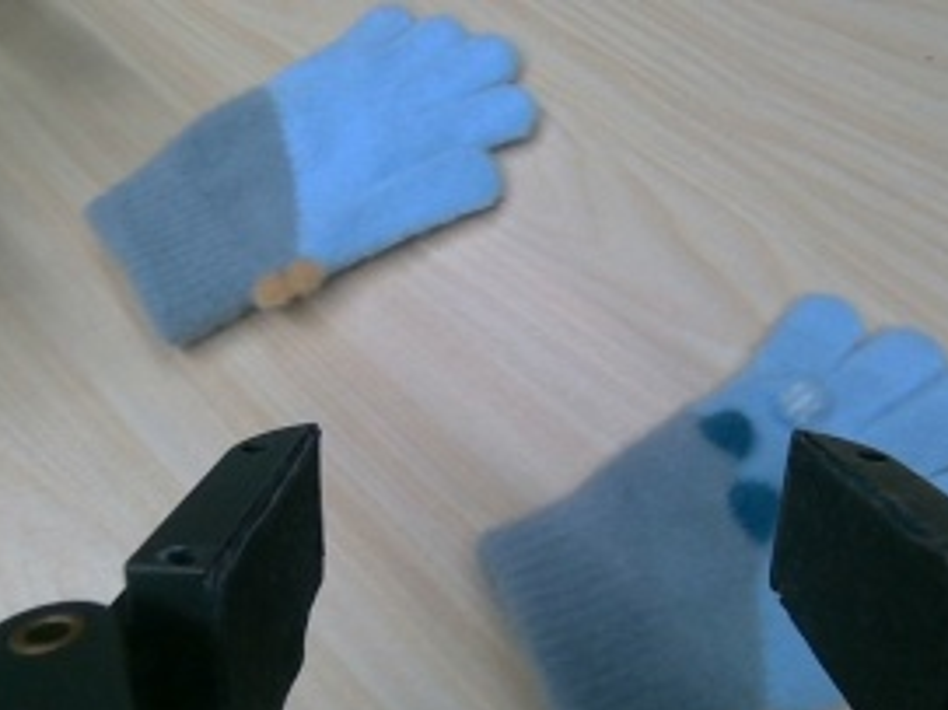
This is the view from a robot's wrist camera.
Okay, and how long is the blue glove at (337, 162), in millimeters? Approximately 133 millimeters.
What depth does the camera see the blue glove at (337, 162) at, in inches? 9 inches.
